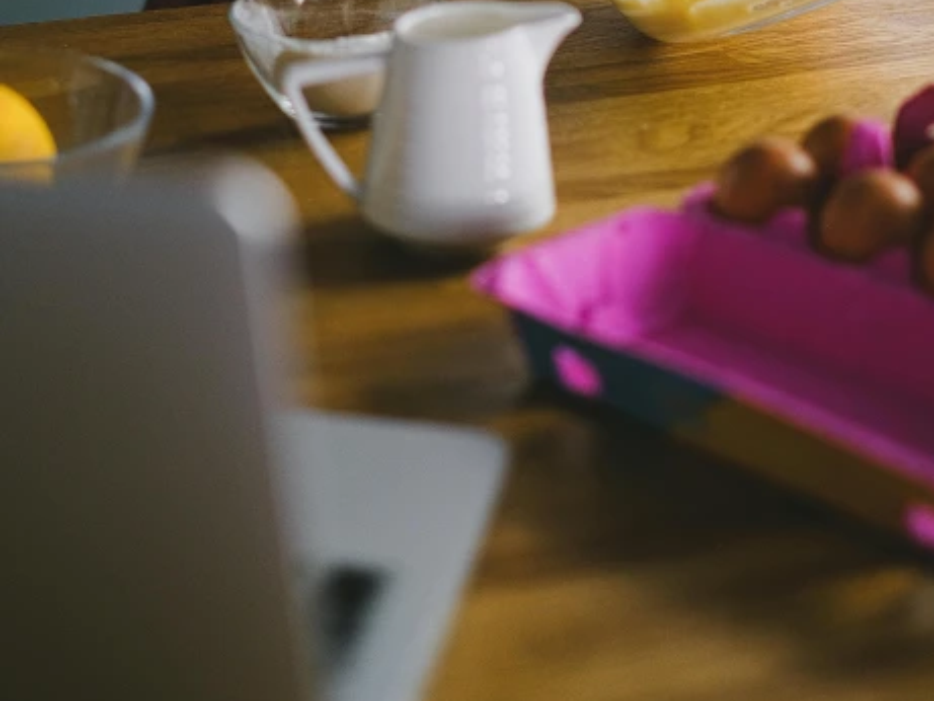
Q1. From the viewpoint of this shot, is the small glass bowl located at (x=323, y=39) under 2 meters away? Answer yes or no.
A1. yes

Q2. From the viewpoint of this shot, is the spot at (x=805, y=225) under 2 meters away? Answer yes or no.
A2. yes

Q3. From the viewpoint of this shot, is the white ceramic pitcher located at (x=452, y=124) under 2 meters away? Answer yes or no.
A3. yes

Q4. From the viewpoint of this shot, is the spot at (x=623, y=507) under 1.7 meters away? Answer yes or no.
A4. yes

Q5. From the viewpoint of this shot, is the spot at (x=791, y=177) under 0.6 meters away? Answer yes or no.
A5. no

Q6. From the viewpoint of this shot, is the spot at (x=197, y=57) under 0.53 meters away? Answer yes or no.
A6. no

